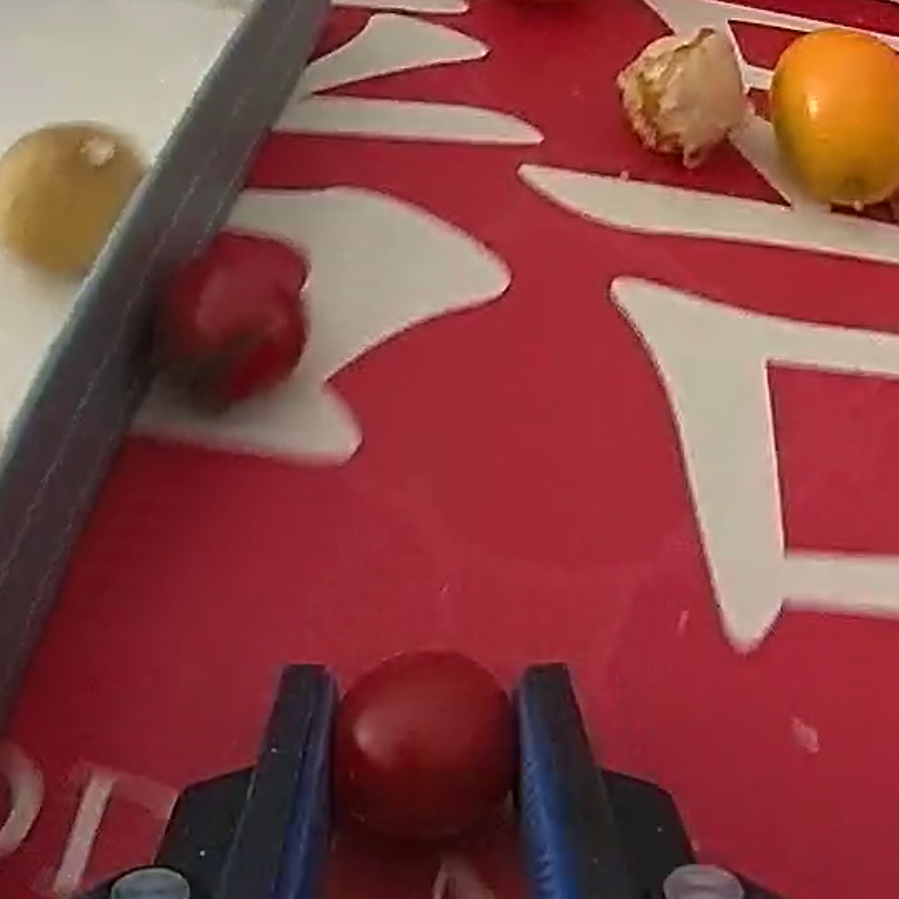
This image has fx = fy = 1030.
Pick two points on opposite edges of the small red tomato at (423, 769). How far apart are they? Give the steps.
Actual span ≈ 2.2 cm
Opposite edges: (423, 653), (423, 839)
Span in the image = 839 - 653 = 186 px
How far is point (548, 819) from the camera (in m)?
0.091
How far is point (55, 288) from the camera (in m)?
0.167
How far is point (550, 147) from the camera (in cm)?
20.1
